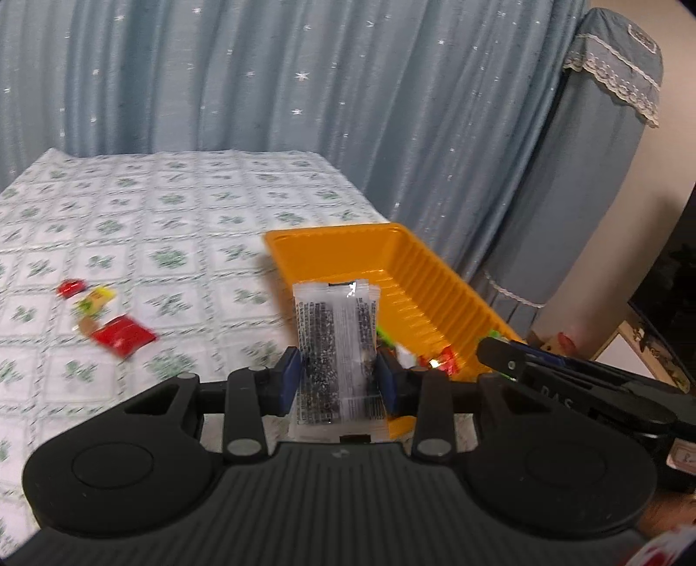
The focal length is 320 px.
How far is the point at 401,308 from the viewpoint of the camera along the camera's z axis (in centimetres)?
42.2

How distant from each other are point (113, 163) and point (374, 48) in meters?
0.768

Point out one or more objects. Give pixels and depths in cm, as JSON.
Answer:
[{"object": "yellow candy", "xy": [97, 298], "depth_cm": 29.3}, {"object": "orange tray", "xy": [435, 283], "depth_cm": 40.7}, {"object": "patterned tablecloth", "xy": [183, 227], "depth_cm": 44.8}, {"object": "red packet", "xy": [123, 336], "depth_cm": 24.9}, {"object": "small red candy", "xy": [70, 286], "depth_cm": 28.9}]

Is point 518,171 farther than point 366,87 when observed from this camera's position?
Yes

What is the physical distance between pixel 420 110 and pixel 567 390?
955 millimetres

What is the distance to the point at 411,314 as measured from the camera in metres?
0.416

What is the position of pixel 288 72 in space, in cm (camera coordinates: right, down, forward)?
(-13.0, -51.9, 71.1)

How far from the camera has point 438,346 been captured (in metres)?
0.378

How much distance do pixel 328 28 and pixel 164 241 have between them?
658 mm

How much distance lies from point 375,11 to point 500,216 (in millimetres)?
957

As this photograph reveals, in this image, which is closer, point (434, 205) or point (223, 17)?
point (223, 17)

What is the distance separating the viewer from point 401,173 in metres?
1.009

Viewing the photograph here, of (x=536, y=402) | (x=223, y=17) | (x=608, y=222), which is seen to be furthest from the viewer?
(x=608, y=222)

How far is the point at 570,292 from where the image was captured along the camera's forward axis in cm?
125.5

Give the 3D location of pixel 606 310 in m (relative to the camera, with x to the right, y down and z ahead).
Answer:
(1.251, 0.165, 1.135)

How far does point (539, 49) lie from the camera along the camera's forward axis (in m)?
0.842

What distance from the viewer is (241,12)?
0.549m

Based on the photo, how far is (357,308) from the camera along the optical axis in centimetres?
16.0
